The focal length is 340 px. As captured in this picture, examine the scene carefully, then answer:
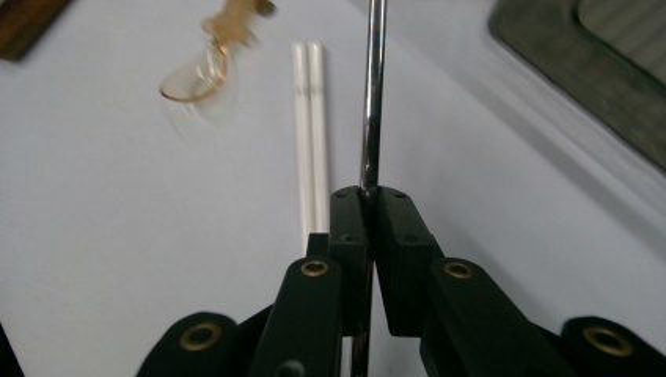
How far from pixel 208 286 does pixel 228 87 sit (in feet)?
0.34

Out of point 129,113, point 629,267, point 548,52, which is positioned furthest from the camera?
point 129,113

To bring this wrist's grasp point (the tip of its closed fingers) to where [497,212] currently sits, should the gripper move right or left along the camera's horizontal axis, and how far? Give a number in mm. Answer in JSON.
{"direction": "right", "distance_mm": 60}

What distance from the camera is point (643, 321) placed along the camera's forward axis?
12.4cm

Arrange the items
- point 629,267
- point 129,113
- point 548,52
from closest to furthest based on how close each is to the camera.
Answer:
point 629,267 → point 548,52 → point 129,113

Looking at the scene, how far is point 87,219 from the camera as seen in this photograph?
0.17 metres

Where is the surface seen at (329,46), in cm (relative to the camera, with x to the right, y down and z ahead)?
(-0.2, -7.6, 18.2)

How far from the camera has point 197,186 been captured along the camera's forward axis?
0.17 m

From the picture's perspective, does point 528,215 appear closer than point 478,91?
Yes

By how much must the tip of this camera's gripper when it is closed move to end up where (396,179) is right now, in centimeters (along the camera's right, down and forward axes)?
(2.0, -1.0, 4.1)

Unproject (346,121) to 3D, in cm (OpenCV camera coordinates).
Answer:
(0.7, -3.2, 16.6)

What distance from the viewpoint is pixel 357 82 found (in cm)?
17.2

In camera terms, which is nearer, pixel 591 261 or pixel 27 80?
pixel 591 261

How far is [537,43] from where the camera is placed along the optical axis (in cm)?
15.3

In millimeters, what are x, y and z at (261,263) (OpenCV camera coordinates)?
(-31, 33, 150)

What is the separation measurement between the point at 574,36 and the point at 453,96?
0.167 feet

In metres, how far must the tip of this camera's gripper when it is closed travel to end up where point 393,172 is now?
0.05

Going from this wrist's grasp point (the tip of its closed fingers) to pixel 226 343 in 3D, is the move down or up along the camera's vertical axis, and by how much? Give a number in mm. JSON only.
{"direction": "down", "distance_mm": 18}

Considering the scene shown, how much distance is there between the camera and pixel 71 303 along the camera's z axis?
15.5 cm

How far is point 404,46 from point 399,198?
11.3 centimetres

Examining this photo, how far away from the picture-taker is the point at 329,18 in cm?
18.8

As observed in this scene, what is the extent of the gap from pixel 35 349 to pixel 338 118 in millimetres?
172

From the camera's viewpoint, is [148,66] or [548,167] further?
[148,66]

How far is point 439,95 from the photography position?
164mm

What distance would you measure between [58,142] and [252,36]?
120mm

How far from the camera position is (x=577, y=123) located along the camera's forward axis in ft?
0.49

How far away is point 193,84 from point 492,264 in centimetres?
17.2
